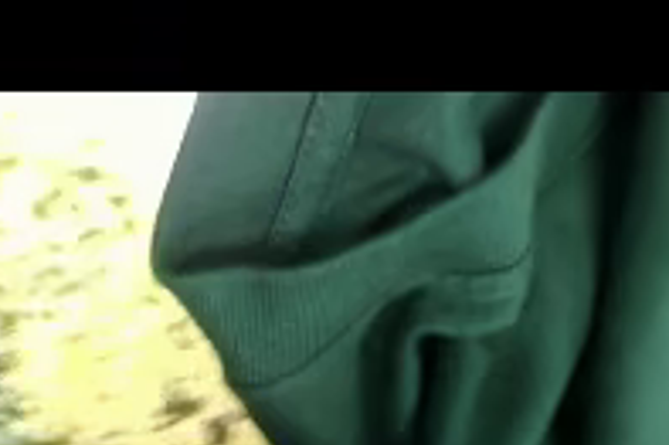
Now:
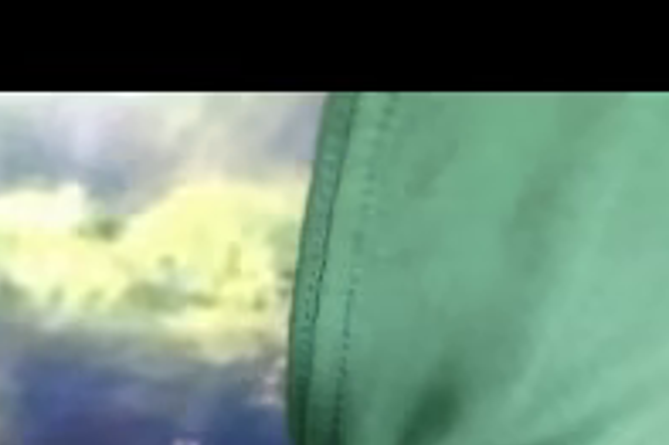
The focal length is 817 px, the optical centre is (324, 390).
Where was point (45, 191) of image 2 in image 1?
out of view
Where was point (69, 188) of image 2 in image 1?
out of view
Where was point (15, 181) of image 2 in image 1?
out of view
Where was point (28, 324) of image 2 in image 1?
out of view
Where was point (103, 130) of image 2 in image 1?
out of view
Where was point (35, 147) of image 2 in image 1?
out of view
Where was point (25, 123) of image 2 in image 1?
out of view
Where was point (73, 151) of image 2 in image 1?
out of view
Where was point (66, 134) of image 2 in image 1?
out of view
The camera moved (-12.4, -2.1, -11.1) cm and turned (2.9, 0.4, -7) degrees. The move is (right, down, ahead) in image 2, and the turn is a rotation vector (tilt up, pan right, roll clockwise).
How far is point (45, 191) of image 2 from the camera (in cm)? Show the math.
Match in image 1: out of view, so can't triangulate
Depth by eye ≈ 11.7 cm
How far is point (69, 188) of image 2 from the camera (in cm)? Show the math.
Match in image 1: out of view, so can't triangulate
Depth by eye ≈ 11.9 cm
